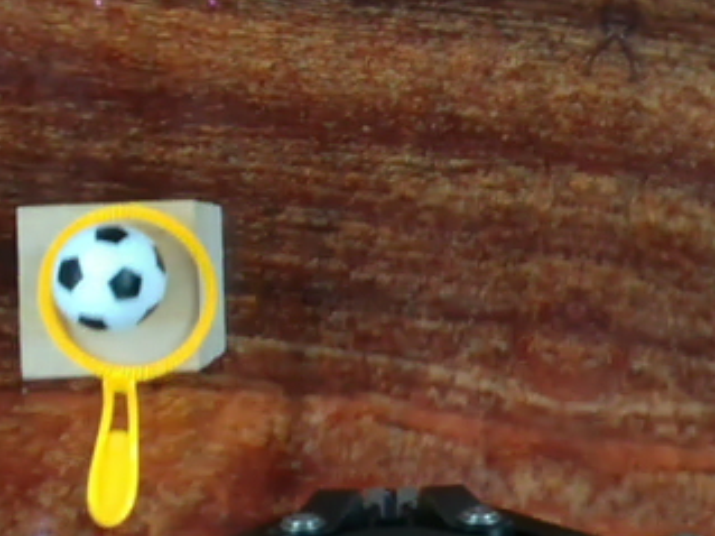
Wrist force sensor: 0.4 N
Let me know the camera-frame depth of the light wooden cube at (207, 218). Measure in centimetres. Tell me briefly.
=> Close to 37.8 cm.
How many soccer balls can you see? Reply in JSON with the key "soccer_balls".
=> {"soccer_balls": 1}
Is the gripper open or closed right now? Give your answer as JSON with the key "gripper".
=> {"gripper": "closed"}
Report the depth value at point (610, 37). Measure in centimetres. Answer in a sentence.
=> It's about 40.5 cm away.
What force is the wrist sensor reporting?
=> 0.4 N
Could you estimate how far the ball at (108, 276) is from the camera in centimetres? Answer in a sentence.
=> The ball at (108, 276) sits about 31.9 cm away.
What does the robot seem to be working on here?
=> Possibly stacking or picking up small objects
